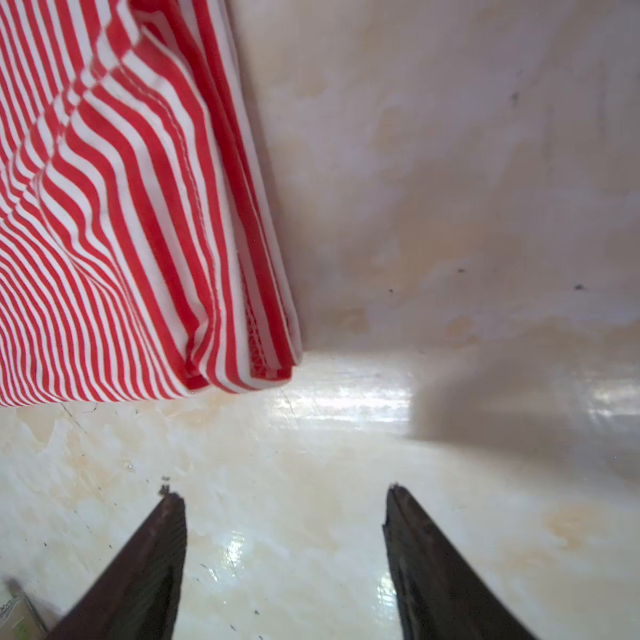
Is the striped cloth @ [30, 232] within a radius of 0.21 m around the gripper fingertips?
yep
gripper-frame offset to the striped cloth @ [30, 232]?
left by 0.114 m; up by 0.042 m; forward by 0.099 m
